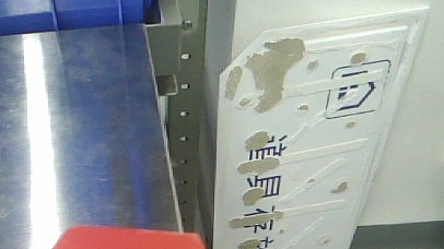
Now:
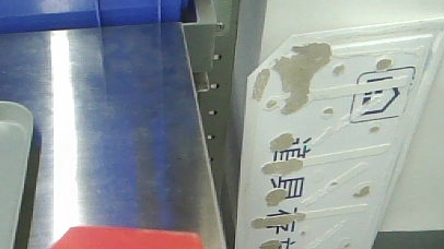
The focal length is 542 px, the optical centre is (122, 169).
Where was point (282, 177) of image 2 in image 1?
[259, 176]
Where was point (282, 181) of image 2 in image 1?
[259, 180]
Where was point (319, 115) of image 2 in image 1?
[294, 112]
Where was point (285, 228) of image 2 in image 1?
[264, 227]
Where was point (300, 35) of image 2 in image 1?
[272, 30]
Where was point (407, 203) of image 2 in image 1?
[385, 197]
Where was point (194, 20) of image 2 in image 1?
[157, 21]
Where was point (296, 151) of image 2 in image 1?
[272, 149]
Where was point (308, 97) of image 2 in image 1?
[282, 94]
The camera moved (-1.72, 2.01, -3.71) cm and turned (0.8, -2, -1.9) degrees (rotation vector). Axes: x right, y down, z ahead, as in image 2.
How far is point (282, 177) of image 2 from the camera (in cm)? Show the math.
Match in image 1: (259, 176)
Lens distortion: small
Without the rotation = (259, 176) rotated by (-0.8, 2, 1.9) degrees = (279, 189)
Shift in y = 189 - 177 = 12 px
Pixels from centre = 189 - 169 = 20 px
Depth = (focal length * move down - pixels from centre * move ahead) / shift = (542 * 2.01 - 20 * (-3.71)) / 12 = (1089.42 - (-74.2)) / 12 = 1163.62 / 12 = 97.0 cm
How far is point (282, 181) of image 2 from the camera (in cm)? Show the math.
Match in image 1: (259, 180)
Lens distortion: small
Without the rotation = (259, 180) rotated by (-0.8, 2, 1.9) degrees = (279, 193)
Shift in y = 193 - 181 = 12 px
Pixels from centre = 193 - 169 = 24 px
Depth = (focal length * move down - pixels from centre * move ahead) / shift = (542 * 2.01 - 24 * (-3.71)) / 12 = (1089.42 - (-89.04)) / 12 = 1178.46 / 12 = 98.2 cm
